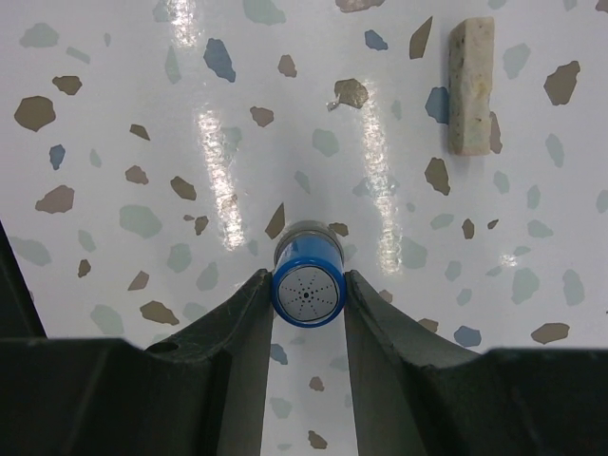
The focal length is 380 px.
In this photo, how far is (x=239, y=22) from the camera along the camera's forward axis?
16.2 cm

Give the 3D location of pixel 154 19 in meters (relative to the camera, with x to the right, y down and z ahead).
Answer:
(-0.069, -0.094, 0.161)

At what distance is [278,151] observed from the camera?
0.579 feet

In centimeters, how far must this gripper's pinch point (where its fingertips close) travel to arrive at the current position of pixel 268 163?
6.1

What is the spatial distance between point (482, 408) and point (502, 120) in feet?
0.579

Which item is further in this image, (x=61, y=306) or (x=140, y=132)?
(x=61, y=306)

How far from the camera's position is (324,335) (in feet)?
0.272

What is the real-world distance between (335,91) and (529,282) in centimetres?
14.0

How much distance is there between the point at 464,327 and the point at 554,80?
0.128 metres

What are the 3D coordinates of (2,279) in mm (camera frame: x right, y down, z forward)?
(-156, 23, 187)

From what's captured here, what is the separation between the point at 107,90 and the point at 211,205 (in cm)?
6.9

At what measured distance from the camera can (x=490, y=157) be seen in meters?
0.179

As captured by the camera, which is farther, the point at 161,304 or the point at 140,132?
the point at 161,304

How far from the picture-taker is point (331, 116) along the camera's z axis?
17.3 cm

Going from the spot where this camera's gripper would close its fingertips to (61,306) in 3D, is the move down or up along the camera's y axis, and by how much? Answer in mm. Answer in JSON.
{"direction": "down", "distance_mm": 20}

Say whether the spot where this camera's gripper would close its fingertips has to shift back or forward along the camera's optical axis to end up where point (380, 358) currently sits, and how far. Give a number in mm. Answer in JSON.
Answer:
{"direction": "back", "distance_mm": 116}

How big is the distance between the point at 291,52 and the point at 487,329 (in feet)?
0.566

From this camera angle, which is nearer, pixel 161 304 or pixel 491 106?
pixel 491 106

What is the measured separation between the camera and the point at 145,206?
18.1 centimetres

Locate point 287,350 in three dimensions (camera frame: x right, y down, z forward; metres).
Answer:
(-0.005, 0.023, 0.072)

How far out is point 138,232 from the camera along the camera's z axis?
184 mm

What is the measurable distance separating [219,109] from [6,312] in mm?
153

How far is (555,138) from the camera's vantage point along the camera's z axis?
17.7 centimetres

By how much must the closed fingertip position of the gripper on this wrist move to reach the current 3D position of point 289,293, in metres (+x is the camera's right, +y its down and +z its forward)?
(-0.005, 0.000, -0.034)

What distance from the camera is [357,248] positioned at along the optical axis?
18.9cm
